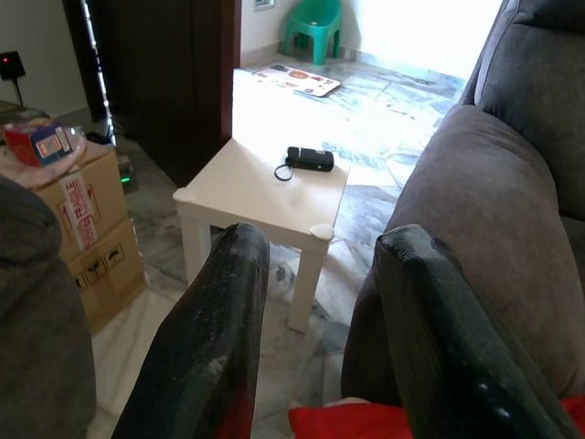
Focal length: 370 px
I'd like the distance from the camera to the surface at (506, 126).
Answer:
Approximately 759 millimeters.
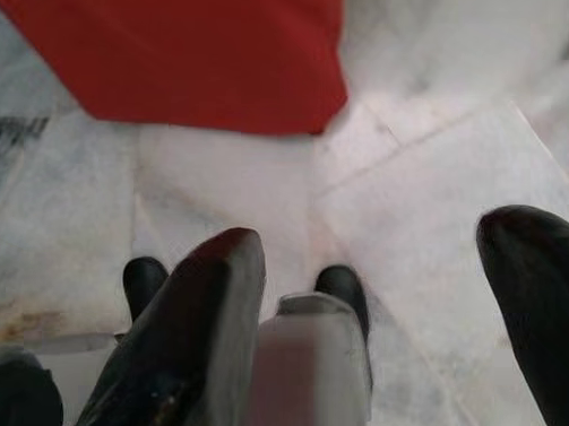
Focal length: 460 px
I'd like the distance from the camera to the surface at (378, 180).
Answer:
Approximately 621 millimeters.
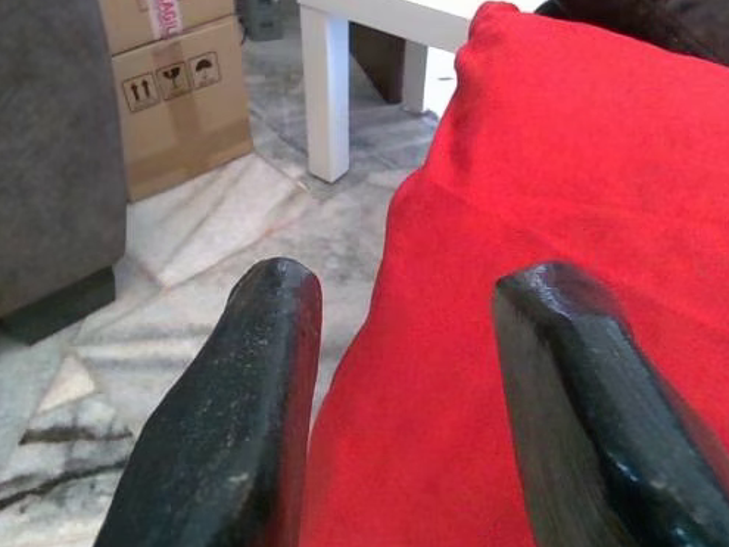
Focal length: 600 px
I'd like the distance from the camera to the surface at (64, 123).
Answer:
Approximately 582 millimeters.
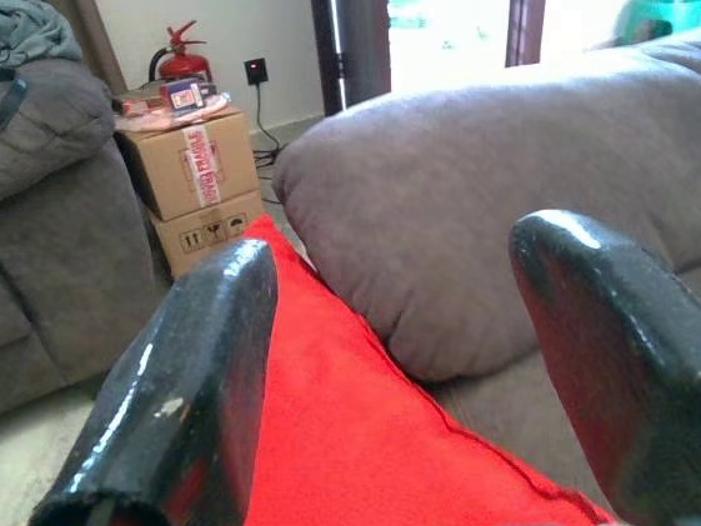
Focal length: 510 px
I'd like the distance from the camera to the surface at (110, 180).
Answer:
Approximately 775 millimeters.
